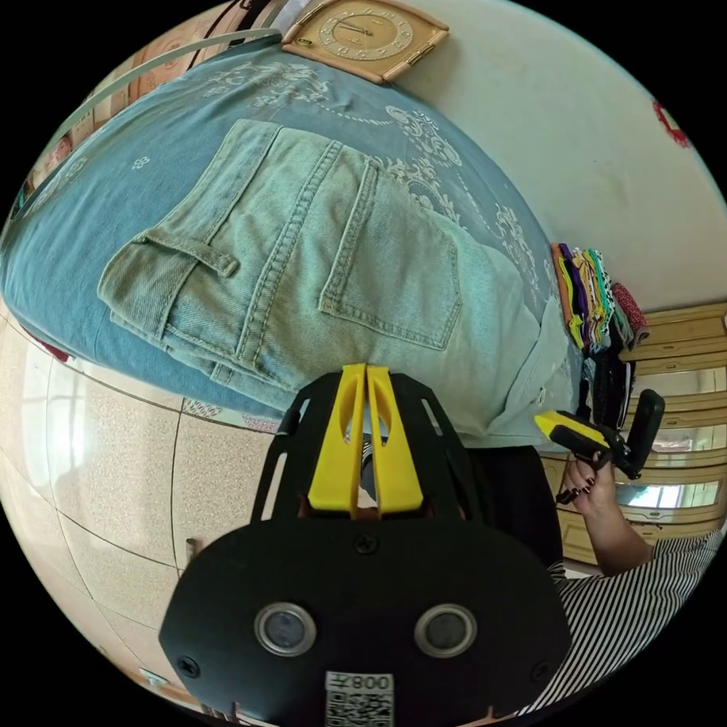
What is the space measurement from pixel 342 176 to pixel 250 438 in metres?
0.781

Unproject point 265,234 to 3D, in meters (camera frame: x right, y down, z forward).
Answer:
(-0.076, -0.102, 0.150)

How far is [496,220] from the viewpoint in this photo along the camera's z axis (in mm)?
471

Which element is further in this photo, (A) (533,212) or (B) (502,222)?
(A) (533,212)

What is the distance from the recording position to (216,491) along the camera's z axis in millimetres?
602

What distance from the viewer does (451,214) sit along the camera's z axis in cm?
35.9

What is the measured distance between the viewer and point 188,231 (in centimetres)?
12.5

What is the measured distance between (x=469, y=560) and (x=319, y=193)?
24.7 centimetres

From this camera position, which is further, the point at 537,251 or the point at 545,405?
the point at 537,251

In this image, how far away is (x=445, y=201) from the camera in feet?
1.168

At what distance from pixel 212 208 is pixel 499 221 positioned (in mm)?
667

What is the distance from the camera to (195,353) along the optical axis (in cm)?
12.3

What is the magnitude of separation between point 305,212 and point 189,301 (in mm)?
116

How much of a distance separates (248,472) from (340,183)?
844 mm

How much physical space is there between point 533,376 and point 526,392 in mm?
59

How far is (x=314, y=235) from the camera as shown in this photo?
6.28 inches

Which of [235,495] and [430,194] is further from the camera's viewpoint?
[235,495]

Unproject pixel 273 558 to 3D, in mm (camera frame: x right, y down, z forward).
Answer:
(-23, 49, 40)

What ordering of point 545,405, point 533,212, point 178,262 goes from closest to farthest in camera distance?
point 178,262, point 545,405, point 533,212

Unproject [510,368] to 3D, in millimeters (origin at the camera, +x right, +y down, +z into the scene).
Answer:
(281, 6, 370)

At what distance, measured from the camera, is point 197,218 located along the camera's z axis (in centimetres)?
12.9

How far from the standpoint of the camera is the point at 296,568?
38mm

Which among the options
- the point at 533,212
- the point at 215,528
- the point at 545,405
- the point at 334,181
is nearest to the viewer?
the point at 334,181
